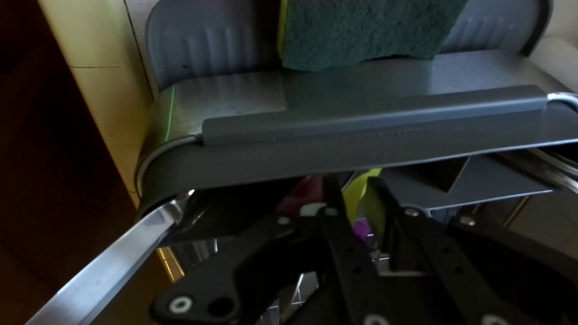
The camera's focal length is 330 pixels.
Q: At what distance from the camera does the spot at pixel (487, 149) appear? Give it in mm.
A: 186 millimetres
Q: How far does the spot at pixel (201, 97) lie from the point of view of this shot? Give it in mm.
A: 218 millimetres
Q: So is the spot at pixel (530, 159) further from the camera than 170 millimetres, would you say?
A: yes
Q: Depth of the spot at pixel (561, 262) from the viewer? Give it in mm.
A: 98 millimetres
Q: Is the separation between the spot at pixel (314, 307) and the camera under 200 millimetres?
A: yes
